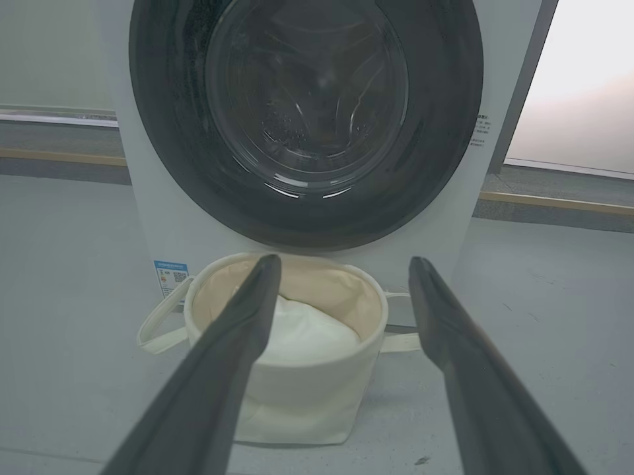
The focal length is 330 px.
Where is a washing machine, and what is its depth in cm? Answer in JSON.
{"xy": [312, 109], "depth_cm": 54.0}
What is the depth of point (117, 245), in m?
0.953
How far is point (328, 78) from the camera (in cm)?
50.9
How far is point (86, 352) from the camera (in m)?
0.635
